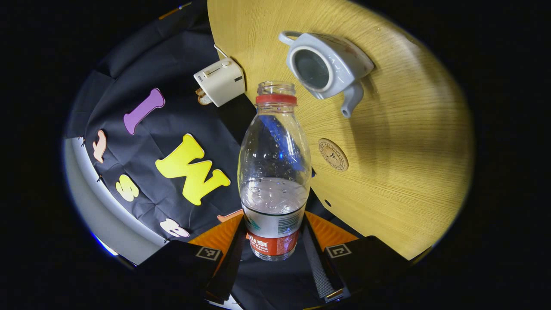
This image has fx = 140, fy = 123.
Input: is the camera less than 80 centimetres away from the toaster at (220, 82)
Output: Yep.
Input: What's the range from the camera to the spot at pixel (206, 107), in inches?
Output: 22.8 inches.
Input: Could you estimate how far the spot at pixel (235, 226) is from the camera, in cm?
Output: 10.4 centimetres.
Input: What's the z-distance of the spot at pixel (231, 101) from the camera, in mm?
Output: 601 millimetres.
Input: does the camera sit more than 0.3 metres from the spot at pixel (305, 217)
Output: Nope.
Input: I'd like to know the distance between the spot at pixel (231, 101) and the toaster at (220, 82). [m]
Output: 0.265 metres.
